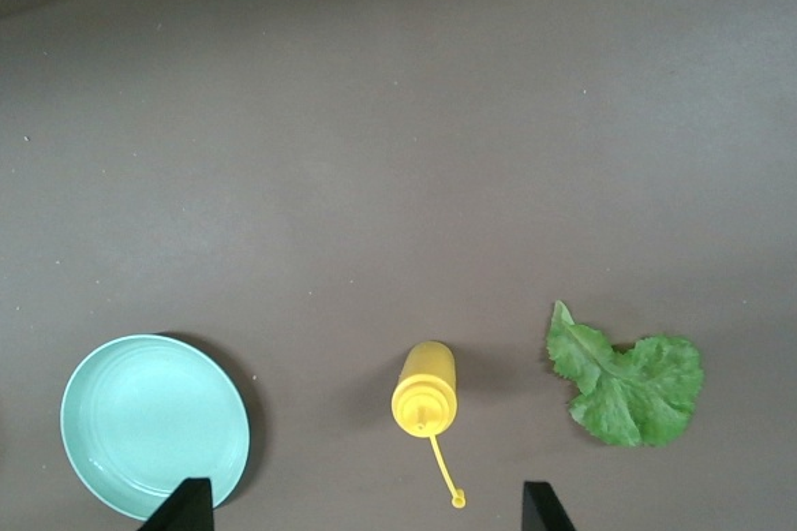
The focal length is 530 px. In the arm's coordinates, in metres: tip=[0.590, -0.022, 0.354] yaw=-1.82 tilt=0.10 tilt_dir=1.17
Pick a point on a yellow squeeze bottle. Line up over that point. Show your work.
Yellow squeeze bottle: pixel (425, 388)
Spot straight below the gripper: (427, 325)
Offset right in the image ≈ 0.004 m
Offset up in the image ≈ -0.024 m
Image right, in the arm's axes = (cos(yaw), sin(yaw)) = (cos(-1.82), sin(-1.82)) = (-0.247, -0.969)
Image up, in the arm's axes = (-sin(yaw), cos(yaw)) = (0.969, -0.247)
Move = offset right × image right + offset up × image up = 0.004 × (-0.247, -0.969) + (-0.024) × (0.969, -0.247) = (-0.024, 0.002) m
Goal = tip + move = (0.590, -0.022) + (-0.024, 0.002) = (0.566, -0.020) m
Length of the move = √((-0.024)² + 0.002²) = 0.024 m
Lined up to begin with (within 0.02 m)? 0.024 ≥ 0.02, so no
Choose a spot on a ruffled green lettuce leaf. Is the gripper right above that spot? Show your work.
Ruffled green lettuce leaf: pixel (629, 381)
Spot straight below the gripper: (427, 325)
Offset right in the image ≈ 0.191 m
Offset up in the image ≈ -0.054 m
Image right, in the arm's axes = (cos(yaw), sin(yaw)) = (cos(-1.82), sin(-1.82)) = (-0.247, -0.969)
Image up, in the arm's axes = (-sin(yaw), cos(yaw)) = (0.969, -0.247)
Move = offset right × image right + offset up × image up = 0.191 × (-0.247, -0.969) + (-0.054) × (0.969, -0.247) = (-0.100, -0.172) m
Goal = tip + move = (0.590, -0.022) + (-0.100, -0.172) = (0.490, -0.194) m
Length of the move = √((-0.100)² + (-0.172)²) = 0.199 m
Lined up (within 0.02 m)? 0.199 ≥ 0.02, so no
